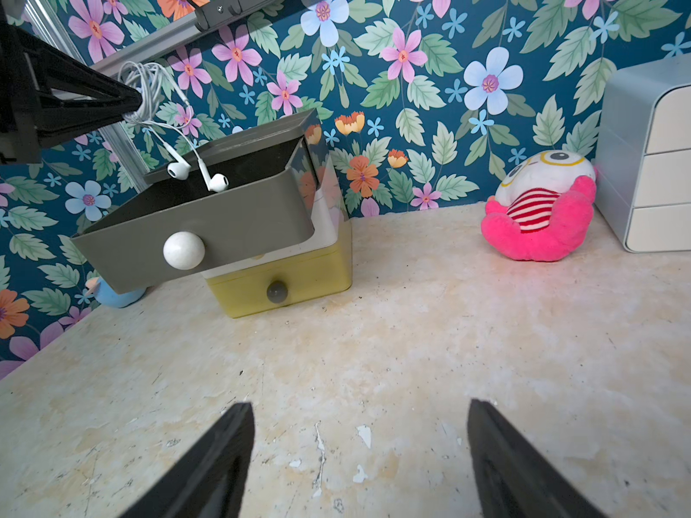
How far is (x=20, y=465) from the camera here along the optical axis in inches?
13.50

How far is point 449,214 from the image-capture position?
0.520m

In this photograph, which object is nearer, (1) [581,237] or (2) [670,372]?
(2) [670,372]

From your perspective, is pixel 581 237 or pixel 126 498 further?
pixel 581 237

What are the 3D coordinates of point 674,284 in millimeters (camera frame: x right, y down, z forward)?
(330, 24, 282)

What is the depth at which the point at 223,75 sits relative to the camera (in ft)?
1.900

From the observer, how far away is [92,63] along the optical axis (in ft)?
2.161

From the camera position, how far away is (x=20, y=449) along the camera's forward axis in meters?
0.363

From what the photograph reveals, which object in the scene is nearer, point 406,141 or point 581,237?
point 581,237

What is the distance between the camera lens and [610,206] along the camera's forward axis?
0.364 meters

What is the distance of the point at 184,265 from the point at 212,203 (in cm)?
5.2

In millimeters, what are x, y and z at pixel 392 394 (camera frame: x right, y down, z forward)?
(46, 119, 277)

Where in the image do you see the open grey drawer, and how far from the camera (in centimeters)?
[238, 219], 24.1 centimeters

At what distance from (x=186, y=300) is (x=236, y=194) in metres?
0.388

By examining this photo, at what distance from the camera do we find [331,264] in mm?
398

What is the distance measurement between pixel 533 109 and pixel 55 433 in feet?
2.584

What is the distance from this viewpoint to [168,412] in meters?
0.340

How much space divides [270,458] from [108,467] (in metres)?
0.183
